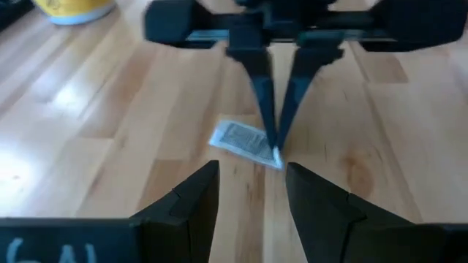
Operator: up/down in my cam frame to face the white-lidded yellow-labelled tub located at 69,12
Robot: up
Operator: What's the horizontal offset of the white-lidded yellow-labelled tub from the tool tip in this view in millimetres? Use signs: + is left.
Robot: +251
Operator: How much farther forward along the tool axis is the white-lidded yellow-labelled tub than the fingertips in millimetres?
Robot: 279
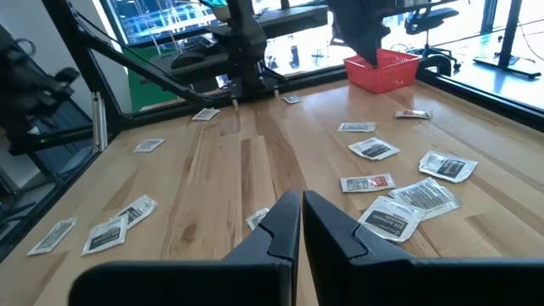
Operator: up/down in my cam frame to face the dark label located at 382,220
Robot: down
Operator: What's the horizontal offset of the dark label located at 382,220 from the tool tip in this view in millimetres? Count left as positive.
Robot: -97
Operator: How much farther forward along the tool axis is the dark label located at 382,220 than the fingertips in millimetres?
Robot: 145
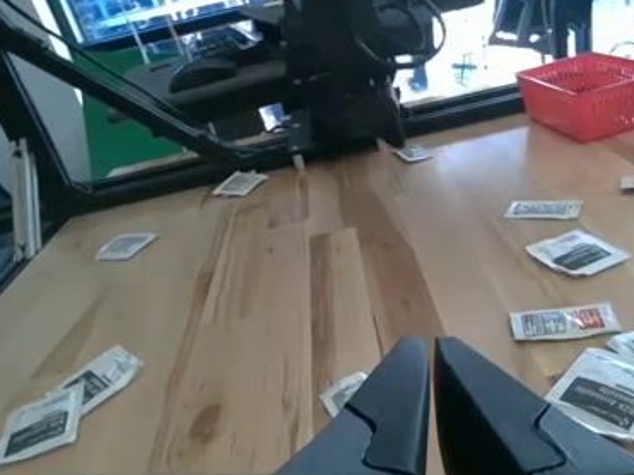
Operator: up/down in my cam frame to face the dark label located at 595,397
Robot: down
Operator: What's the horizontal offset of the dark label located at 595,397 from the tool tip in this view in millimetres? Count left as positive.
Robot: -97
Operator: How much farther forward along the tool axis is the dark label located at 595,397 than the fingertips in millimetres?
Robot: 146
